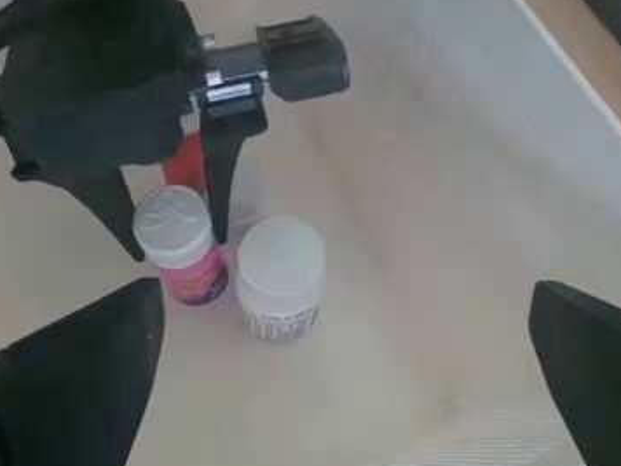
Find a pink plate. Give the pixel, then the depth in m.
There isn't a pink plate in this view.
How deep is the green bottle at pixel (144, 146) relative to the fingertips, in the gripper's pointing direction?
I can't find the green bottle in this picture.
If the hand keeps moving straight where it points, how far until the fingertips are level with the small white bottle at pixel (279, 276)?
0.160 m.
